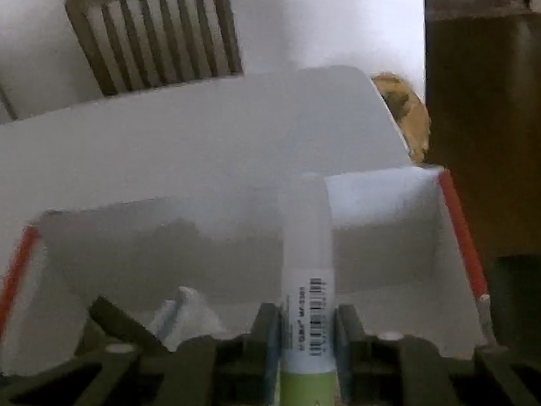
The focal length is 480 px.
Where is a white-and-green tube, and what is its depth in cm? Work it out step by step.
Position in the image: (307, 298)
Endpoints: (281, 313), (334, 313)
Span in the image = 334 - 281 = 53 px
Real span ≈ 1.5 cm
Depth = focal length × real span / span in the image = 480 × 1.5 / 53 = 13.6 cm
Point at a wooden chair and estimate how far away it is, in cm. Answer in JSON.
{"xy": [154, 22], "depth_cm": 118.8}
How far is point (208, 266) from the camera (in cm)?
32.7
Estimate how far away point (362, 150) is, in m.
0.468
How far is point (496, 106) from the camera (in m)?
1.759
